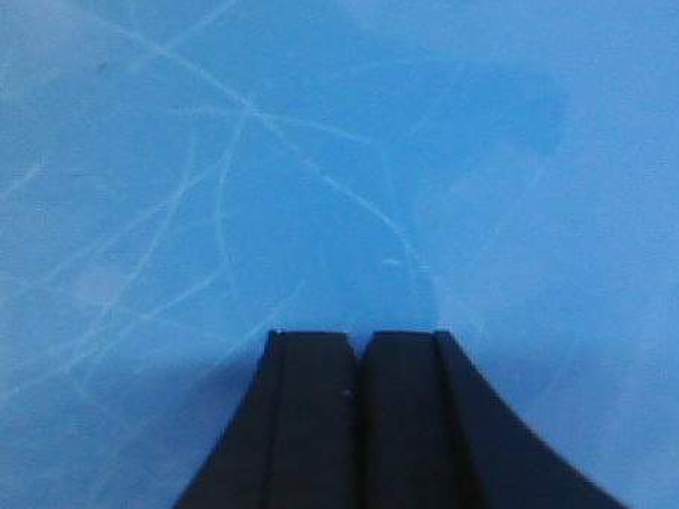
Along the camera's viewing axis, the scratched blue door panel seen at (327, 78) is 10.8 cm out.
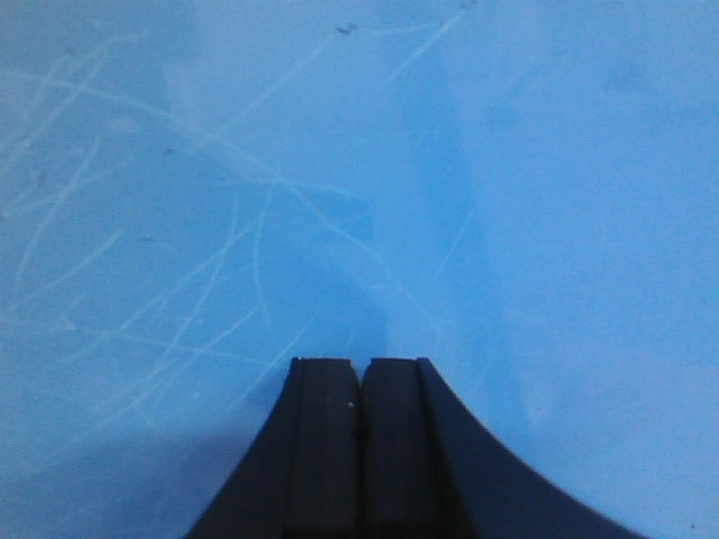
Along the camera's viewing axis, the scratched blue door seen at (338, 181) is 11.5 cm out.
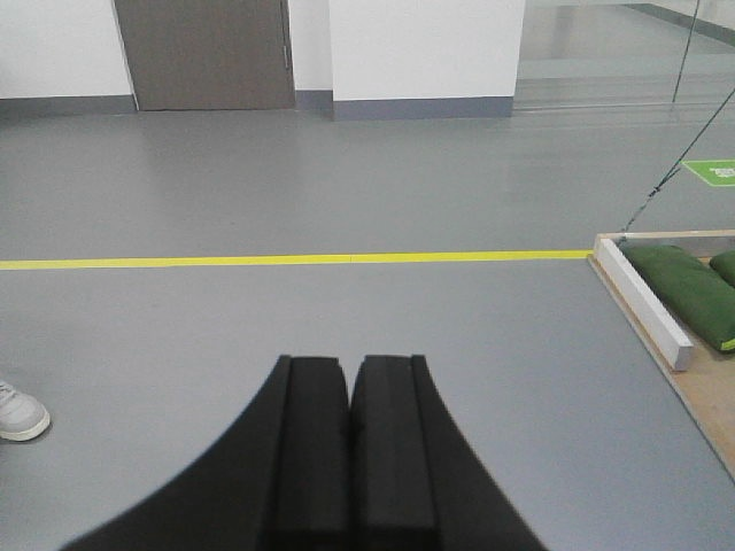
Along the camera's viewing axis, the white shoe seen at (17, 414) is 123.2 cm out.
